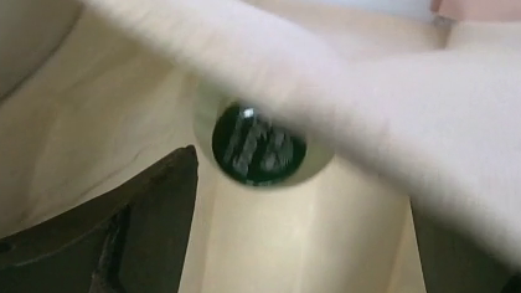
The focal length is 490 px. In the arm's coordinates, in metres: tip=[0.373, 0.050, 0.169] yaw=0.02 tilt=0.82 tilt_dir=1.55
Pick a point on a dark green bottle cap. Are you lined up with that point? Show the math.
Dark green bottle cap: pixel (256, 152)
Where the gripper would land if lowered vertically: (300, 159)
Offset right in the picture ≈ -0.012 m
Offset up in the picture ≈ 0.005 m
Picture right, in the arm's axes = (cos(yaw), sin(yaw)) = (cos(0.02), sin(0.02)) = (1.000, 0.020)
Picture up, in the arm's axes = (-sin(yaw), cos(yaw)) = (-0.020, 1.000)
Move = offset right × picture right + offset up × picture up = -0.012 × (1.000, 0.020) + 0.005 × (-0.020, 1.000) = (-0.012, 0.005) m
Goal = tip + move = (0.373, 0.050) + (-0.012, 0.005) = (0.361, 0.055) m
Distance to move = √((-0.012)² + 0.005²) = 0.013 m
Lined up (within 0.02 m)? 0.013 < 0.02, so yes
